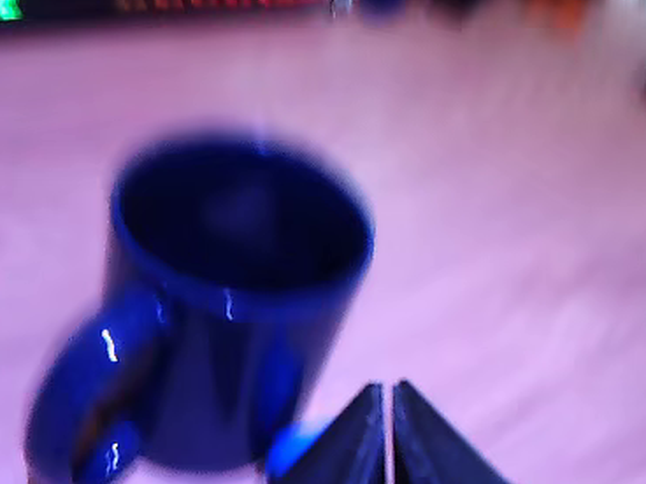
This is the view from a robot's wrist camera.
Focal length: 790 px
* **distance camera to the cup at (225, 311):** 21.7 centimetres
* **depth reading for the point at (267, 418):** 26.4 centimetres
* **the point at (43, 242) depth value:** 33.9 centimetres
* **estimated depth of the point at (57, 390):** 21.2 centimetres
* **closer: the point at (297, 46) or the point at (283, 151):** the point at (283, 151)
* **the point at (241, 451) z-depth:** 27.3 centimetres
